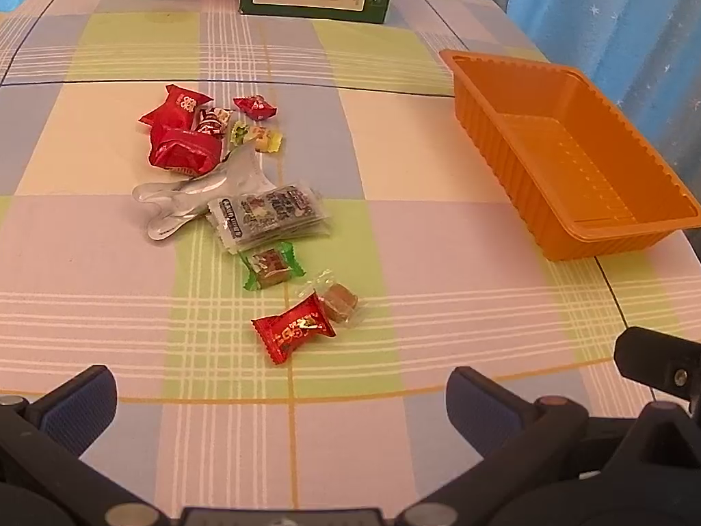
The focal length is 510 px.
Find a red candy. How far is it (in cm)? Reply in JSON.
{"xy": [286, 331], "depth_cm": 31.2}
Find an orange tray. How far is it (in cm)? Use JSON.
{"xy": [589, 189], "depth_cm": 47.2}
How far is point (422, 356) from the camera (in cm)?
32.6
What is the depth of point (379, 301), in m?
0.352
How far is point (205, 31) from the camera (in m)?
0.584
